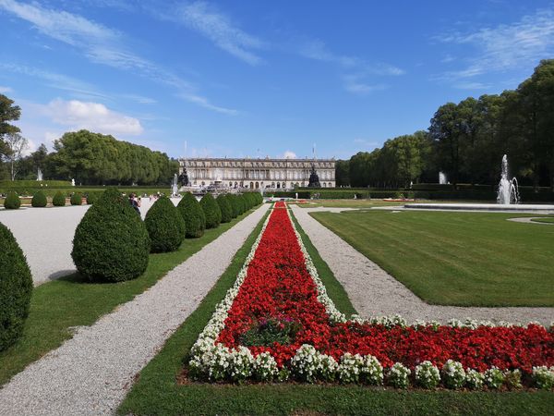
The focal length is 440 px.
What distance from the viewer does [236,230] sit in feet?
61.6

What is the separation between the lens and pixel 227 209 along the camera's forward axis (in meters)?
22.3

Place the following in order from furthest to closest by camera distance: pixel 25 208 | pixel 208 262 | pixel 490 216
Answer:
pixel 25 208, pixel 490 216, pixel 208 262

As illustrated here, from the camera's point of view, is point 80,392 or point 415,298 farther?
point 415,298

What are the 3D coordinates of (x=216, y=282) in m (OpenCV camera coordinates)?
(-1.19, 1.46, 8.65)

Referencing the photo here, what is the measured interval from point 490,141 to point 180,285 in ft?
161

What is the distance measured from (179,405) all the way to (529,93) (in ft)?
163

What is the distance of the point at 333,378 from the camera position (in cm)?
414

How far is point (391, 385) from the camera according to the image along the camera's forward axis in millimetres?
4086

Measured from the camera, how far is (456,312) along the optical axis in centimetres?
666

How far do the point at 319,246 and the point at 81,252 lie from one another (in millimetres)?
7517

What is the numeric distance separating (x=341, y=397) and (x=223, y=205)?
18.5 meters

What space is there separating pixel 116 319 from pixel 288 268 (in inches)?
146

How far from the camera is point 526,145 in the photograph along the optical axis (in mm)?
43688

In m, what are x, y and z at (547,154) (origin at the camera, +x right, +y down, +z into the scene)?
(26.19, -5.13, 42.59)

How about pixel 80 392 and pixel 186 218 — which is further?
pixel 186 218

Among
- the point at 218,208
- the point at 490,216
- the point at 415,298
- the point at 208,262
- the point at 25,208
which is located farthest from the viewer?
the point at 25,208

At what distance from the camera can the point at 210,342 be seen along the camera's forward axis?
4.56 meters

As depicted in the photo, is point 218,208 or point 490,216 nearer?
point 218,208

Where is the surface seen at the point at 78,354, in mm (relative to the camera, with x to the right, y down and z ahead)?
(-2180, 1611, 4852)

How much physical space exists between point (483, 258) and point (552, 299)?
389 centimetres

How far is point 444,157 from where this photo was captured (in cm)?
6144

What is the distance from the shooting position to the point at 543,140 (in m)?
41.9
